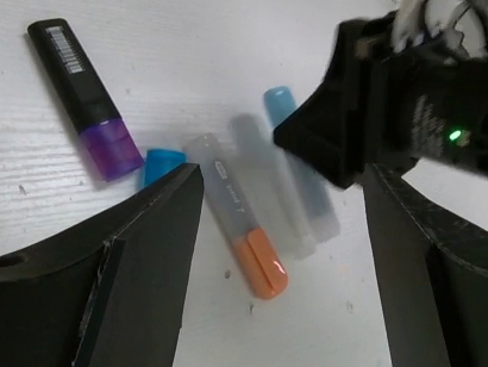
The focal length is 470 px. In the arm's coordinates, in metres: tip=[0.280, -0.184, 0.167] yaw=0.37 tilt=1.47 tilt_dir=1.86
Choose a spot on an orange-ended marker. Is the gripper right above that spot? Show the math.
Orange-ended marker: at (238, 215)
Where the gripper would land: (111, 272)
Error right in the picture: about 0.071 m
Error up in the picture: about 0.045 m
Picture right, in the arm's axes = (cos(yaw), sin(yaw)) = (cos(0.37), sin(0.37)) = (0.932, 0.362)
Picture up, in the arm's axes = (-sin(yaw), cos(yaw)) = (-0.362, 0.932)
Move = error right * picture right + error up * picture up = 0.071 * (0.932, 0.362) + 0.045 * (-0.362, 0.932) = (0.050, 0.068) m
New position = tip + move = (0.280, -0.184) + (0.050, 0.068) = (0.330, -0.116) m
Length of the move = sqrt(0.050^2 + 0.068^2) = 0.084 m
Lined up (within 0.02 m)? 0.084 >= 0.02, so no
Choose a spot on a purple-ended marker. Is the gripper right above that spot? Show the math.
Purple-ended marker: at (83, 100)
Where the gripper would land: (111, 272)
Error right in the picture: about -0.040 m
Error up in the picture: about 0.090 m
Picture right, in the arm's axes = (cos(yaw), sin(yaw)) = (cos(0.37), sin(0.37)) = (0.932, 0.362)
Picture up, in the arm's axes = (-sin(yaw), cos(yaw)) = (-0.362, 0.932)
Move = error right * picture right + error up * picture up = -0.040 * (0.932, 0.362) + 0.090 * (-0.362, 0.932) = (-0.070, 0.069) m
New position = tip + move = (0.280, -0.184) + (-0.070, 0.069) = (0.210, -0.115) m
Length of the move = sqrt((-0.070)^2 + 0.069^2) = 0.098 m
Lined up (within 0.02 m)? 0.098 >= 0.02, so no
